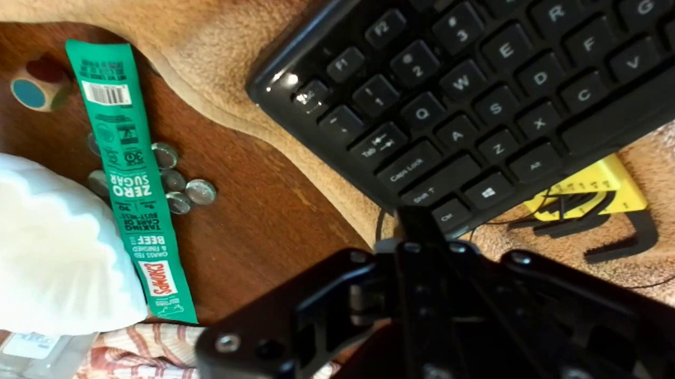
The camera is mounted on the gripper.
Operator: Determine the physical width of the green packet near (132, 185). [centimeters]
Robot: Close to 3.2 cm.
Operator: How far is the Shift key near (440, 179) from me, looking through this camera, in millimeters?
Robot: 182 mm, roughly.
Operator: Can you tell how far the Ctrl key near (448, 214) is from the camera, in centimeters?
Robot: About 19.7 cm from the camera.
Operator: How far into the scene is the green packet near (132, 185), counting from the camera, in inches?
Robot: 9.2 in or so.
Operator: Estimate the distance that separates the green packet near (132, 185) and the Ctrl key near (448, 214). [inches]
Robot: Best guess: 7.3 in.
